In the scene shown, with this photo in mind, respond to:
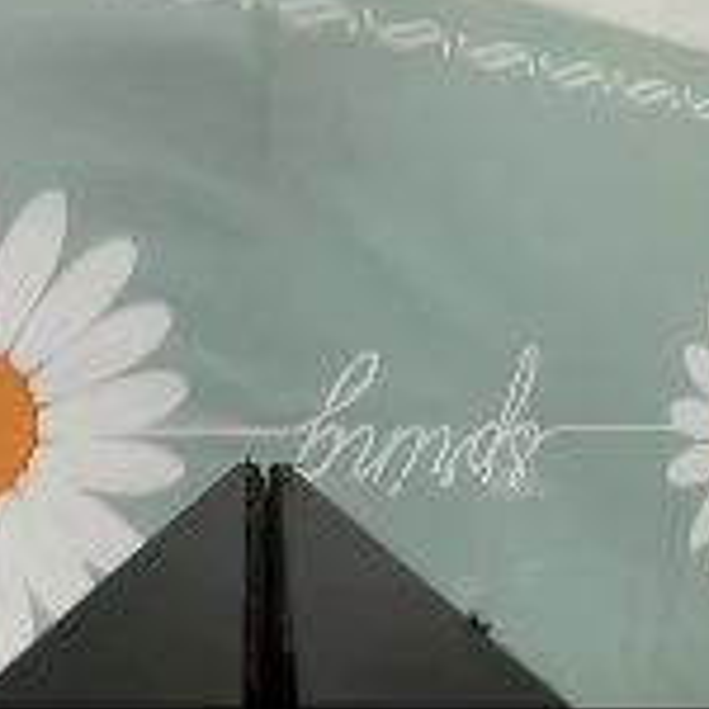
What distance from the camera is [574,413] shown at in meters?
0.385

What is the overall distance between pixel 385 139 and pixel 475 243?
4.6cm

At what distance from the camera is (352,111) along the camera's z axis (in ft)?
1.063

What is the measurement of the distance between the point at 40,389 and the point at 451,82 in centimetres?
15.6

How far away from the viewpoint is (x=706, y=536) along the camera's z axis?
43.1 centimetres

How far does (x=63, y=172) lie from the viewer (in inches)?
10.83

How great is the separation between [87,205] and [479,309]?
0.133 m

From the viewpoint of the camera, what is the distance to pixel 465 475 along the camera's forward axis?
358 millimetres

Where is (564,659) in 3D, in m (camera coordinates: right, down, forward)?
(0.070, 0.103, 0.390)

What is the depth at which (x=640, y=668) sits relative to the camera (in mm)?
413

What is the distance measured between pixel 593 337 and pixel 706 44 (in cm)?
11.8

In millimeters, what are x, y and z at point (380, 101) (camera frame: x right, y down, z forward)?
(8, -73, 329)

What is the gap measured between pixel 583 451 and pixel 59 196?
20.1 cm

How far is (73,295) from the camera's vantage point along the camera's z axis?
0.916 feet

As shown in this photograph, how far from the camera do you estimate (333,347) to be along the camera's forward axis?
0.326m

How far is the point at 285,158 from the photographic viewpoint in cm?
31.2

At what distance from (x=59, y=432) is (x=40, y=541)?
0.089 ft

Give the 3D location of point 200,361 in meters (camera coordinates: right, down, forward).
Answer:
(-0.041, 0.002, 0.301)
